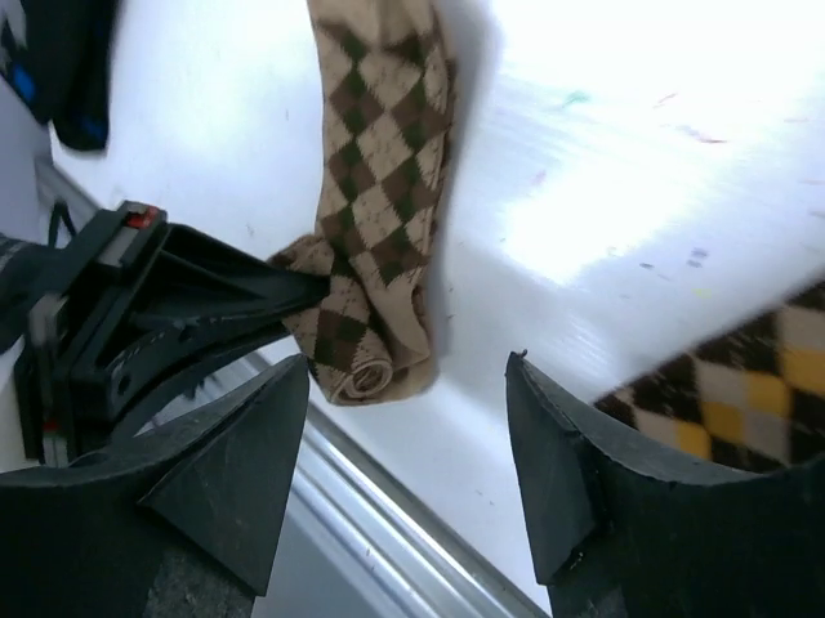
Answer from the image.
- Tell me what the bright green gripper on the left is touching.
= That gripper is black, not green; it's touching fabric.
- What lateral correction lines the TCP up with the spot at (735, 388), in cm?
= 10 right
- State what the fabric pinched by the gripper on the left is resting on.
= A white, marked surface
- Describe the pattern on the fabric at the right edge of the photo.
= It has a check pattern of dark, tan and yellow-orange squares.
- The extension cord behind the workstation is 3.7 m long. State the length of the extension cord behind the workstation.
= The extension cord is 3.7 m long.
